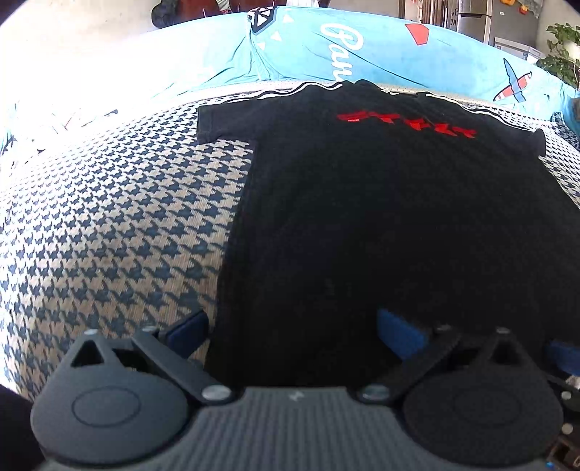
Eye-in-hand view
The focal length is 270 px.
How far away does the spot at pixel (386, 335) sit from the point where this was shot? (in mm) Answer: roughly 124 millimeters
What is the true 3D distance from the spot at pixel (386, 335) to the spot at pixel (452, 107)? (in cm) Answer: roughly 45.6 centimeters
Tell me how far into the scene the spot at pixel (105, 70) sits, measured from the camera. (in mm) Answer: roughly 375 millimeters
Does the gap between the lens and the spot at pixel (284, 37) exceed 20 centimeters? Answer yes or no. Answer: yes
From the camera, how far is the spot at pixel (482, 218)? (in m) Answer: roughly 0.199 meters
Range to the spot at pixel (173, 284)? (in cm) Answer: roughly 16.8 centimeters
